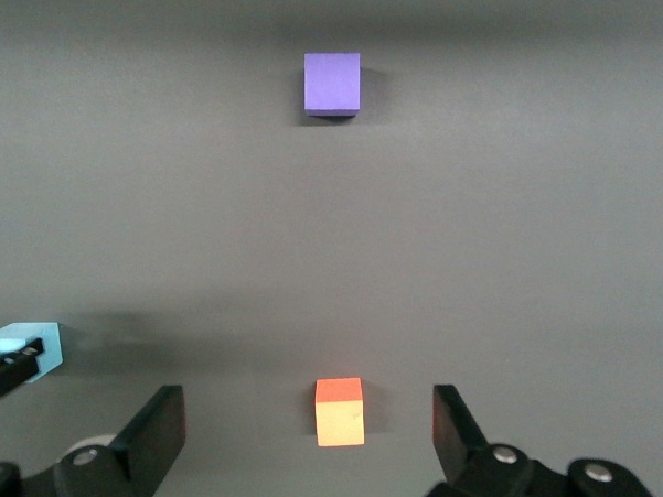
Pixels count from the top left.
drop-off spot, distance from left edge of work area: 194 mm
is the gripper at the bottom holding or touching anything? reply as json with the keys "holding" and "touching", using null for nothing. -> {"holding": null, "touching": null}
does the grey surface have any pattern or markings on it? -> no, it looks plain with just some soft shadows on it.
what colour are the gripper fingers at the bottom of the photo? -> black
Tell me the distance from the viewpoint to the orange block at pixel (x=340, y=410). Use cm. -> Depth: 54.4 cm.
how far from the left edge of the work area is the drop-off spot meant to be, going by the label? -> 194 mm
